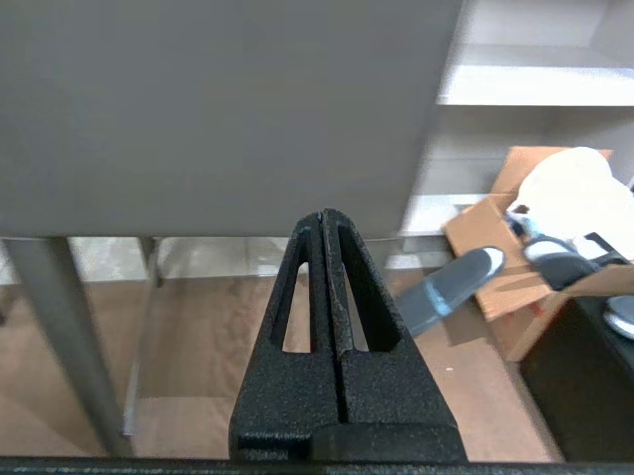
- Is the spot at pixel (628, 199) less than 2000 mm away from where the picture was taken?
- yes
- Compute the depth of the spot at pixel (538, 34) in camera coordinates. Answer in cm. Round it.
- Looks like 115 cm.
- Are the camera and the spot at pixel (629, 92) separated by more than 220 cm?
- no
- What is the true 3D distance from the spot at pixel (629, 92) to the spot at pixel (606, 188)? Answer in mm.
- Just about 241 mm.
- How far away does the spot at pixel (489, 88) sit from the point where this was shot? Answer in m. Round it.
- The camera is 0.90 m from the spot at pixel (489, 88).
